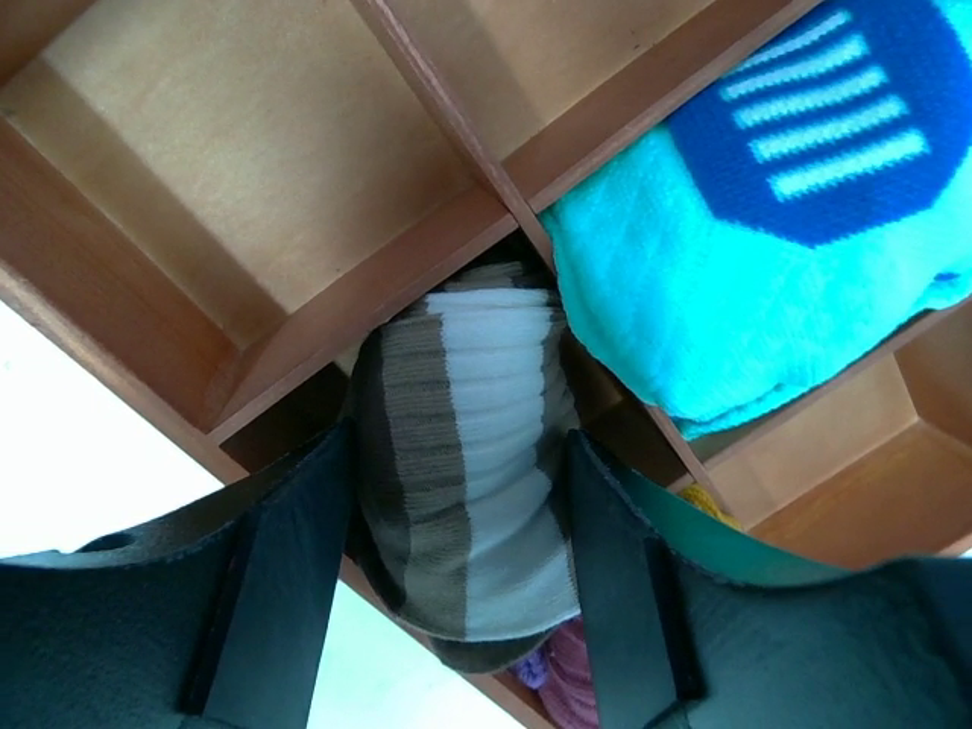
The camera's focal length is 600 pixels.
Query: Left/right offset of the striped cloth at (x=463, y=413) with respect to the end effector? Roughly is fine.
Result: 2 mm to the right.
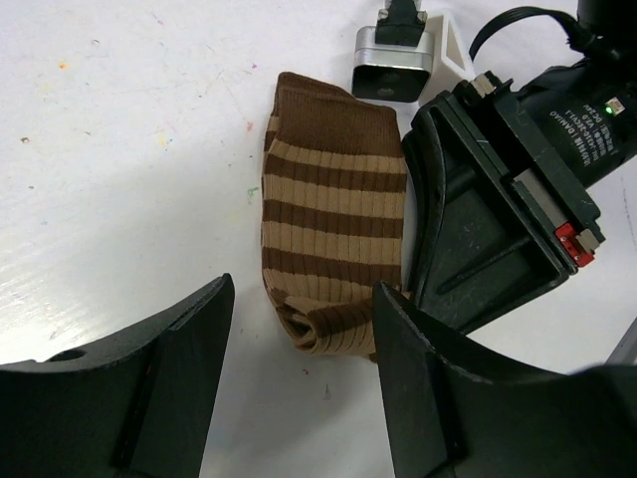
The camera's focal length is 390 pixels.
Query: Left/right offset of the brown sock at (x=334, y=169) with respect to the end effector? Roughly is fine.
Result: 15 mm to the right.
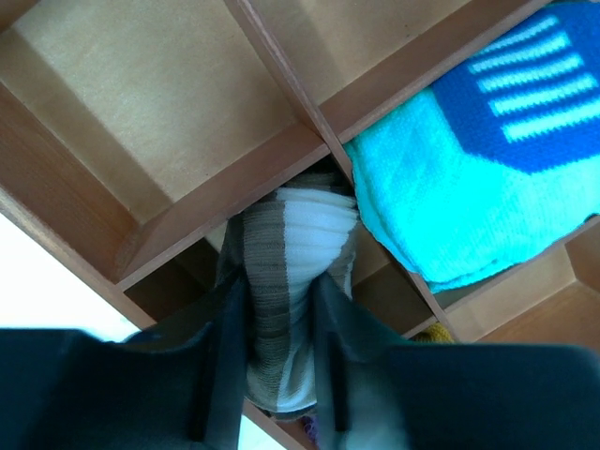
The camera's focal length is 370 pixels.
Query: Left/right offset of the striped cloth at (x=294, y=234) with respect to the end effector? Roughly is fine.
Result: 5 mm to the right.
